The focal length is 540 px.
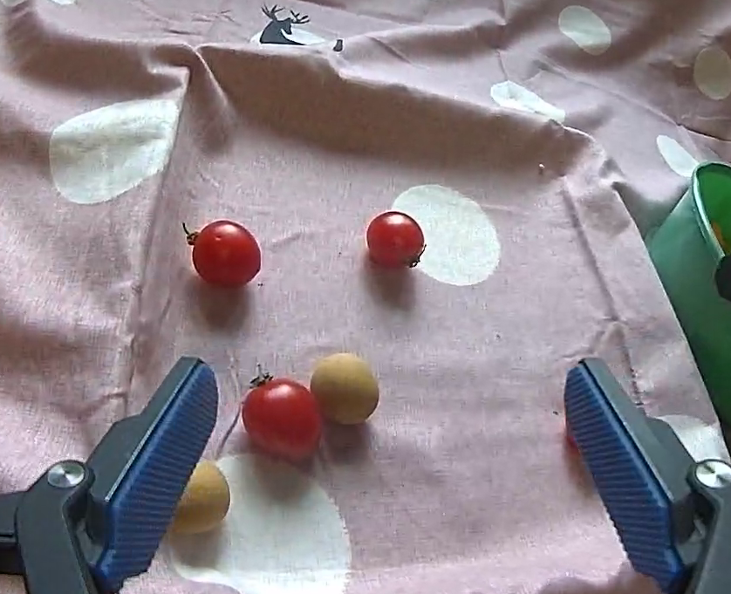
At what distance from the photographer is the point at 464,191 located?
322mm

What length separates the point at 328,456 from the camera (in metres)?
0.21

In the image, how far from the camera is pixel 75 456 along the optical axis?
0.15 meters

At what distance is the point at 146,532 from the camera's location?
0.264 ft

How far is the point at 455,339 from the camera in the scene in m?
0.26

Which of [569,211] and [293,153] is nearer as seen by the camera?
[293,153]

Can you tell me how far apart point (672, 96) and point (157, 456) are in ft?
2.12

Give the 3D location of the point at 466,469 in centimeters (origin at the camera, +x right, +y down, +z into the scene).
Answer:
(4.2, 7.6, 22.1)

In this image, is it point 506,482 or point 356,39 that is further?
point 356,39

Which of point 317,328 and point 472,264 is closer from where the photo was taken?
point 317,328

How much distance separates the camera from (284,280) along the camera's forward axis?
0.25 m

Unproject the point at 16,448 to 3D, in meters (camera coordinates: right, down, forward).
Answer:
(-0.111, 0.052, 0.140)

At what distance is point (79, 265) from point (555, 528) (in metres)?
0.23

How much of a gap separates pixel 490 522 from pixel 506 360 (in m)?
0.08

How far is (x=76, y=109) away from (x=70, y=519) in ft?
0.75

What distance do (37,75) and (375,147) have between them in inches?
8.14

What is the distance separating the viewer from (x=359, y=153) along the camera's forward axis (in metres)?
0.31

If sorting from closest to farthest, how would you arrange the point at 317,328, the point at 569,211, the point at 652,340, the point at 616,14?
the point at 317,328 → the point at 652,340 → the point at 569,211 → the point at 616,14

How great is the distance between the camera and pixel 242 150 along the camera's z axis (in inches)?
10.96

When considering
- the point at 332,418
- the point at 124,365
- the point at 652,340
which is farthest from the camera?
the point at 652,340

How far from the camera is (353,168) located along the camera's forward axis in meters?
0.30

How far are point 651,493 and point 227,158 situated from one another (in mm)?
253

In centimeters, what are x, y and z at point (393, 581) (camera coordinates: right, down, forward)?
(0.9, 10.8, 18.2)
